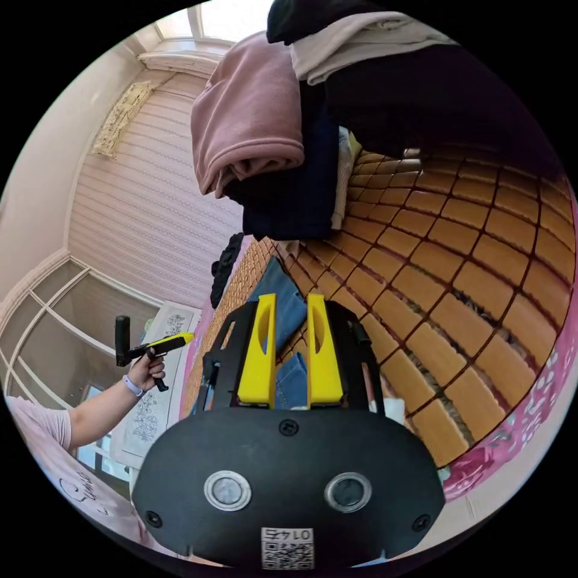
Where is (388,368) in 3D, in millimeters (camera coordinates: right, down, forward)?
(63, 48, 93)

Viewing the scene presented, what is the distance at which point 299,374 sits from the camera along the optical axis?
0.509ft

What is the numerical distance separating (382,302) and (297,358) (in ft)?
0.33

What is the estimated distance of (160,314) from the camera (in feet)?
5.23

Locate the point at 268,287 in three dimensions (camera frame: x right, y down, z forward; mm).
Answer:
(-41, -13, 308)

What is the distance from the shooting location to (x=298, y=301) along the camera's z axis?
0.656 ft

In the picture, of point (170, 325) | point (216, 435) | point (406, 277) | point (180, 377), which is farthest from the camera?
point (170, 325)

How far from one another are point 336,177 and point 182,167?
183.3 cm

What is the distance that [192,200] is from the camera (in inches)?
53.37

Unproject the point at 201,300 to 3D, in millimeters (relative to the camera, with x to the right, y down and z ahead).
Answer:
(-1127, 70, 1967)

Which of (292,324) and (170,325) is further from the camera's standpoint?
(170,325)

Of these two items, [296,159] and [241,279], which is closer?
[296,159]

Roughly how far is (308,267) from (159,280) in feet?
7.20

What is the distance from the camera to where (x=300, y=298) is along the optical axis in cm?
20.3

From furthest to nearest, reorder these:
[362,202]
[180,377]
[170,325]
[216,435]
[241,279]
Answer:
1. [170,325]
2. [180,377]
3. [241,279]
4. [362,202]
5. [216,435]

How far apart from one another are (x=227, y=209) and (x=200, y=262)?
0.66 meters

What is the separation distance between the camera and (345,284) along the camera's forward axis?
0.505 ft

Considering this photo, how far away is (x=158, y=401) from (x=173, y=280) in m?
1.34

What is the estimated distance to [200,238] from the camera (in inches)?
62.39

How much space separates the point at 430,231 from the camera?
0.10 meters

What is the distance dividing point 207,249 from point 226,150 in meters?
1.77

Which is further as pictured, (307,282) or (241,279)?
(241,279)

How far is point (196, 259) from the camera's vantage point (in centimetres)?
169.4
